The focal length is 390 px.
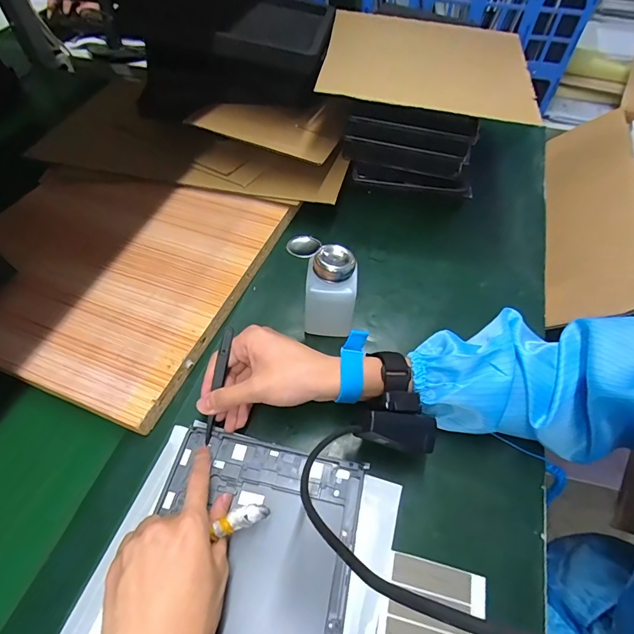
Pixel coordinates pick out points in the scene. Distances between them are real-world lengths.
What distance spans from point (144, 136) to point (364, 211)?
14.13 inches

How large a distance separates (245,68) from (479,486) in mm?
550

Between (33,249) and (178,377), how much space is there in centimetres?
27.4

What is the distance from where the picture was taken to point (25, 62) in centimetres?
87.5

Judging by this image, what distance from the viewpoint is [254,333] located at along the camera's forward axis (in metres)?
0.35

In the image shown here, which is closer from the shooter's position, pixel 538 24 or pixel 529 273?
pixel 529 273

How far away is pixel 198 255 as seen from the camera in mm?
483

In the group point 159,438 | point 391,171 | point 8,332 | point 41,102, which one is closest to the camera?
point 159,438

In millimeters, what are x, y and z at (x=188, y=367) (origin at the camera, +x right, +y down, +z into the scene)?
(-133, 52, 403)

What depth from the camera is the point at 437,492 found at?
0.36 metres

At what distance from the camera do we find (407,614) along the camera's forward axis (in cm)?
30.4

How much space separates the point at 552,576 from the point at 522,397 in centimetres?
24.7

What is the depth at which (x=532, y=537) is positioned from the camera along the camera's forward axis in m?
0.34

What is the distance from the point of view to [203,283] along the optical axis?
455 millimetres

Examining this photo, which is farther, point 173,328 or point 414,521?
point 173,328

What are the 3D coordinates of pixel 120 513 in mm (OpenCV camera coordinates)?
(-173, 174, 345)

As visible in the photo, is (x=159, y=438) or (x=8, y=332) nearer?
(x=159, y=438)

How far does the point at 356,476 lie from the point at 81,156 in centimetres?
60.4

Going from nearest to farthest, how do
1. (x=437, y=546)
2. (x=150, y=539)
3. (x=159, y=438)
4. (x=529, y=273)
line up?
(x=150, y=539) → (x=437, y=546) → (x=159, y=438) → (x=529, y=273)

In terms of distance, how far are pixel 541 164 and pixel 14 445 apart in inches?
31.18

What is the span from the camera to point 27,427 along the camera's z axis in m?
0.39

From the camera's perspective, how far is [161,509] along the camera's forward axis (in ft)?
1.08

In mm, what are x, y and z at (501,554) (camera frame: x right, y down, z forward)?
(155, 201, 329)
